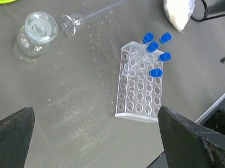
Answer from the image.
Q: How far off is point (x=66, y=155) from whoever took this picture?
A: about 12.7 inches
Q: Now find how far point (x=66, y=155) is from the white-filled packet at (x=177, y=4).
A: about 14.6 inches
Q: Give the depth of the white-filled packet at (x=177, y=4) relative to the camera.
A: about 18.3 inches
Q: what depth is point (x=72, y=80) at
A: about 13.8 inches
